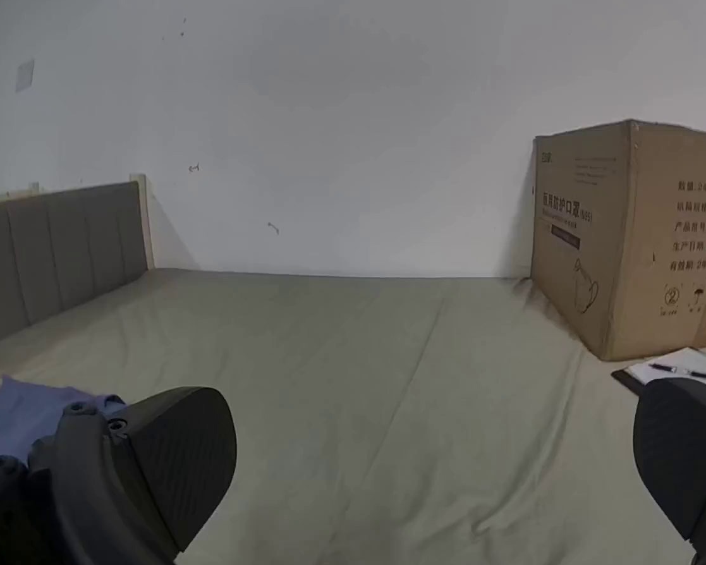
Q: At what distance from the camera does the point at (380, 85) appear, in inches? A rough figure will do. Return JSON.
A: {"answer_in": 42}
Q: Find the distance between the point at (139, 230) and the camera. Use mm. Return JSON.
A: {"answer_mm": 1320}
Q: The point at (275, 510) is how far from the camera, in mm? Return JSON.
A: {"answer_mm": 393}
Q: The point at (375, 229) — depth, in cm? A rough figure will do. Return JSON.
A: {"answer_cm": 123}
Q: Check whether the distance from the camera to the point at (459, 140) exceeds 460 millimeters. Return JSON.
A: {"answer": true}
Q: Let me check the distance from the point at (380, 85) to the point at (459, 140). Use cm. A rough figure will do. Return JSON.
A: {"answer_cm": 33}
